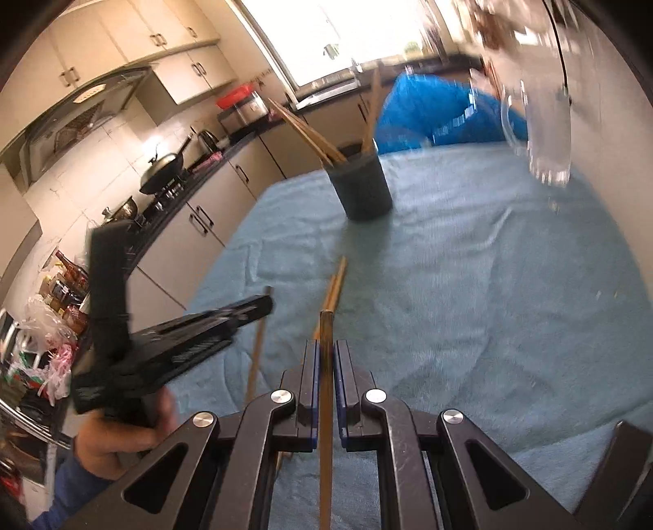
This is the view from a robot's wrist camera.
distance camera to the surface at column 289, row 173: 5.3 ft
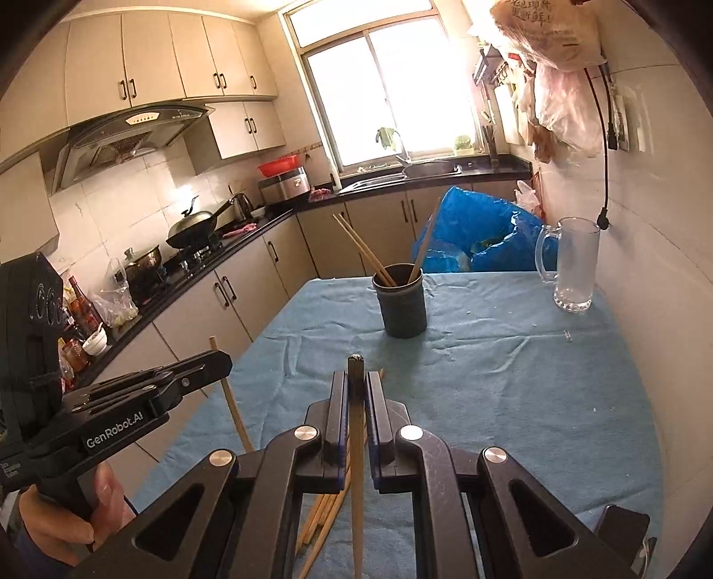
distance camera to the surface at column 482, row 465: 0.2 ft
